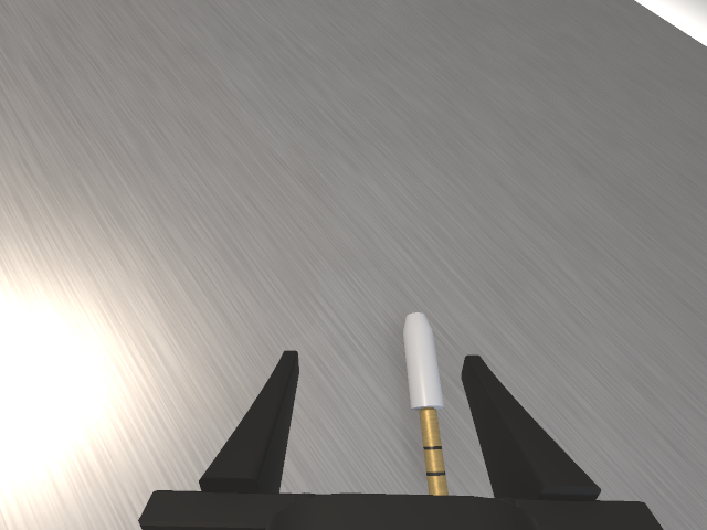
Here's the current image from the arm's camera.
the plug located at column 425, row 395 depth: 12 cm
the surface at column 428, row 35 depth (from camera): 29 cm
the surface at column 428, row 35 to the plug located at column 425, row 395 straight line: 30 cm
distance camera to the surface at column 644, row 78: 36 cm
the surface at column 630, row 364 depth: 16 cm
